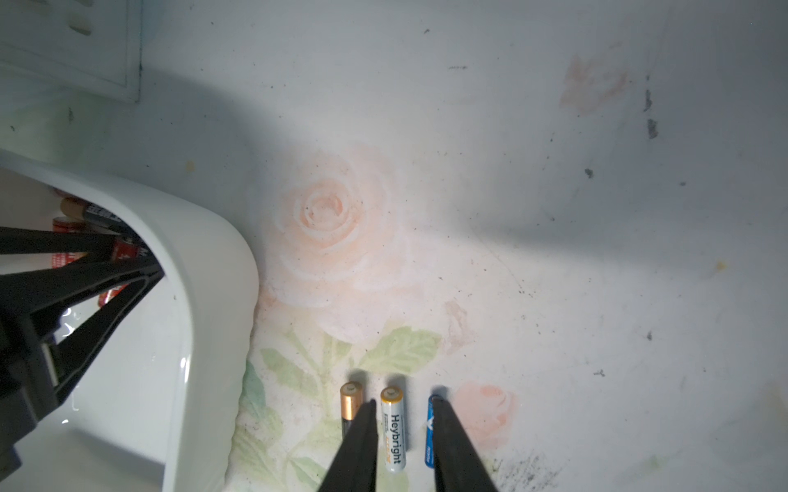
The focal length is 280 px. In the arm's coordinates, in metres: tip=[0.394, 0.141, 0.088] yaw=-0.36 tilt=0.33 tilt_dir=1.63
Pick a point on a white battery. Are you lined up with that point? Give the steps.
White battery: pixel (392, 407)
Where the gripper would land: (414, 320)
Error right in the picture ≈ -0.011 m
Error up in the picture ≈ -0.048 m
Picture right, in the arm's axes = (cos(yaw), sin(yaw)) = (cos(-0.36), sin(-0.36)) = (0.936, -0.352)
Picture up, in the arm's axes = (-sin(yaw), cos(yaw)) = (0.352, 0.936)
Move = error right × picture right + error up × picture up = -0.011 × (0.936, -0.352) + (-0.048) × (0.352, 0.936) = (-0.027, -0.041) m
Goal = tip + move = (0.394, 0.141) + (-0.027, -0.041) = (0.367, 0.100) m
Distance to move = √((-0.027)² + (-0.041)²) = 0.049 m
Lined up (within 0.02 m)? 0.049 ≥ 0.02, so no
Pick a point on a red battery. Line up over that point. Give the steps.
Red battery: pixel (75, 224)
Where the gripper would land: (414, 320)
Error right in the picture ≈ -0.206 m
Error up in the picture ≈ 0.052 m
Picture right, in the arm's axes = (cos(yaw), sin(yaw)) = (cos(-0.36), sin(-0.36)) = (0.936, -0.352)
Picture up, in the arm's axes = (-sin(yaw), cos(yaw)) = (0.352, 0.936)
Move = error right × picture right + error up × picture up = -0.206 × (0.936, -0.352) + 0.052 × (0.352, 0.936) = (-0.175, 0.121) m
Goal = tip + move = (0.394, 0.141) + (-0.175, 0.121) = (0.219, 0.262) m
Distance to move = √((-0.175)² + 0.121²) = 0.213 m
Already lined up (within 0.02 m)? 0.213 ≥ 0.02, so no
